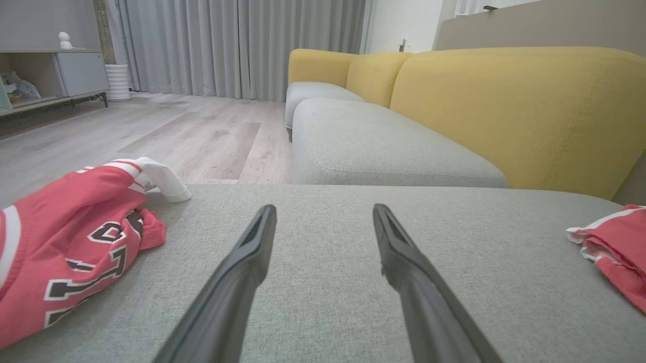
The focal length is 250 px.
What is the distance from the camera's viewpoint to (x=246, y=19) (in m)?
2.958

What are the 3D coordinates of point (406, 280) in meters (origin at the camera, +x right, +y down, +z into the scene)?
(0.025, 0.027, 0.075)

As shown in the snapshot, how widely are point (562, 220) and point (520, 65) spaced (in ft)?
1.953

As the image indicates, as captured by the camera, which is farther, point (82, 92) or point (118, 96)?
point (118, 96)

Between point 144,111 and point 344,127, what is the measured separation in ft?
7.466

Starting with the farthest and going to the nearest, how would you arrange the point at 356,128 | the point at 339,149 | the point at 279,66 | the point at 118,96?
the point at 279,66 → the point at 118,96 → the point at 356,128 → the point at 339,149

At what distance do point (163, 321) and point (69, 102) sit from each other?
3129 mm

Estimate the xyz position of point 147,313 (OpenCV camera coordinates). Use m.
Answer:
(-0.127, 0.087, 0.172)

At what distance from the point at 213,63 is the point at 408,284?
3.764 meters

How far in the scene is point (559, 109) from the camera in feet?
1.929

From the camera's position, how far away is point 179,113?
228.1cm

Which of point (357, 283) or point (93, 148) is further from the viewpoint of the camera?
point (93, 148)

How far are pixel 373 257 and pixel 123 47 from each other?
405.4 centimetres

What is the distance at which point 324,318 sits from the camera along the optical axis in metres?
0.182

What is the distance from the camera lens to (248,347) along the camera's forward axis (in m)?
0.157

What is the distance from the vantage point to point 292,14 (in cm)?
300.9

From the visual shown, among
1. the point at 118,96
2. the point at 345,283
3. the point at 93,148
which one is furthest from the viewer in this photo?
the point at 118,96

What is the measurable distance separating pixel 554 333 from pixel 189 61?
12.721 ft

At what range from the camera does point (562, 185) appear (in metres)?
0.620

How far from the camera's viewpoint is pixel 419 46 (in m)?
1.820

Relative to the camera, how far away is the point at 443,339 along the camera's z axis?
0.058 metres

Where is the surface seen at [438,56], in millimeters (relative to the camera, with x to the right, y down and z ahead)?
(547, -650, 1157)

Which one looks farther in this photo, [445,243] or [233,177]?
[233,177]
